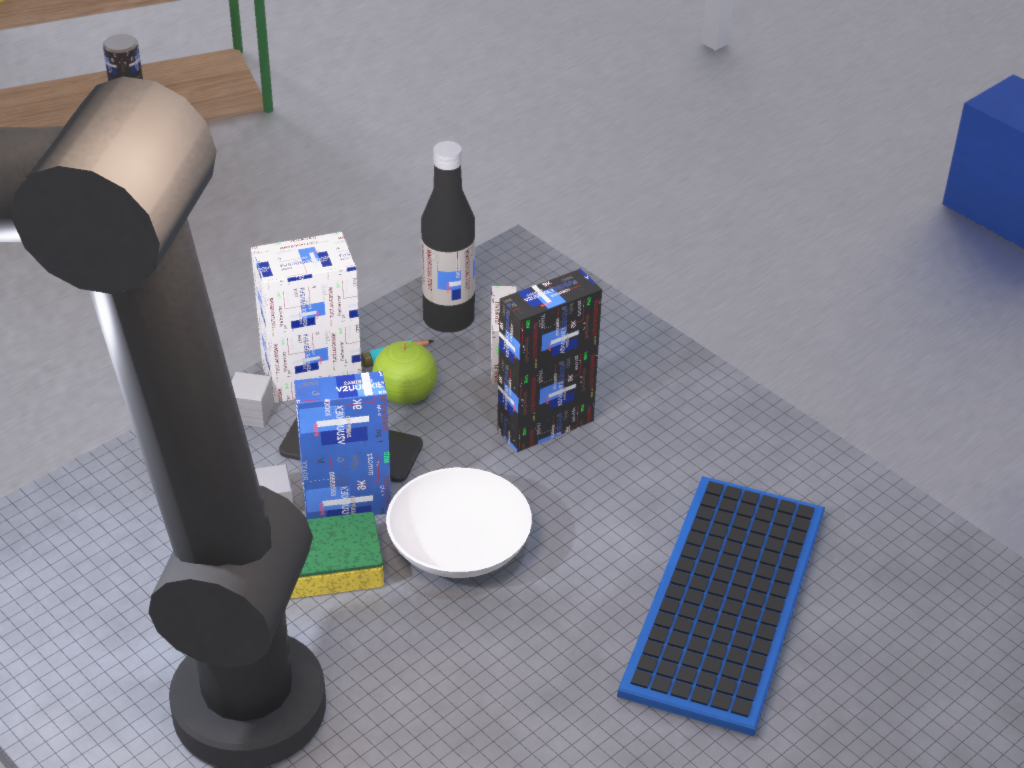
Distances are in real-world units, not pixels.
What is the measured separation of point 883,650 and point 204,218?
214.0 centimetres

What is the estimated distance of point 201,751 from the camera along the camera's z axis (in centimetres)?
156.1

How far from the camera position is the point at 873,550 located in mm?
1782

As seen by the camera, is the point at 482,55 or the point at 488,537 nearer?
the point at 488,537

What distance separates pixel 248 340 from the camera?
322.6 cm

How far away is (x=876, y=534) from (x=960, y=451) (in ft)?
4.27

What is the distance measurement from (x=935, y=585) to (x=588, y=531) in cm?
34.7

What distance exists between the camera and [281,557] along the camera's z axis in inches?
58.08

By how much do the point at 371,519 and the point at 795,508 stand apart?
43.1cm

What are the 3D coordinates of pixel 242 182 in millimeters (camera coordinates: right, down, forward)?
(-548, -410, 3600)

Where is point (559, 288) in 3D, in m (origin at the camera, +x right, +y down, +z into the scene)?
(0.048, -0.097, 1.797)

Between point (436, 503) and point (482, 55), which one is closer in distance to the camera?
point (436, 503)

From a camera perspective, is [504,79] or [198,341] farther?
[504,79]

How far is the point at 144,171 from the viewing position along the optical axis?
1.20 metres

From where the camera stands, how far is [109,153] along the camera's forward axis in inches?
46.72

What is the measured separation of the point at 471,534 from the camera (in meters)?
1.78

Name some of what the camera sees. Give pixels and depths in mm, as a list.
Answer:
- block [253, 397]: 1878 mm
- sponge [341, 556]: 1715 mm

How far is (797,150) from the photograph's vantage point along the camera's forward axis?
3724 mm
